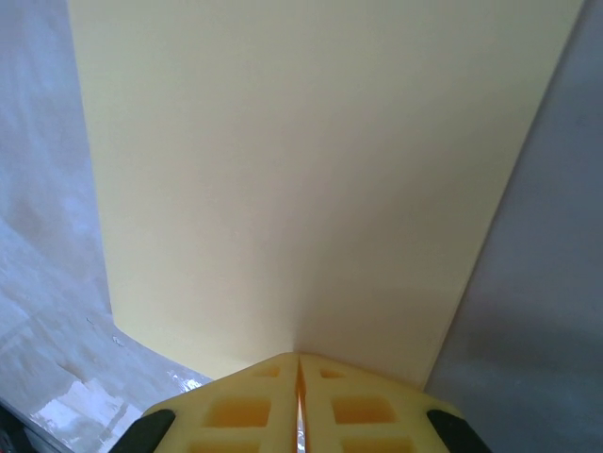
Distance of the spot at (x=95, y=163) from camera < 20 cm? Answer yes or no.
Yes.
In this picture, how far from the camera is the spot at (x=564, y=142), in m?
0.049 m.
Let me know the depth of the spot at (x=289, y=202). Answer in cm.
7.5 cm.
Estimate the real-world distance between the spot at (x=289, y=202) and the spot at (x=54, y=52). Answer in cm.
7.5 cm.
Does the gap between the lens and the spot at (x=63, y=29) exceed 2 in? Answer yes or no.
Yes.
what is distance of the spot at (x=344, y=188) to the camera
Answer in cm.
6.8 cm.
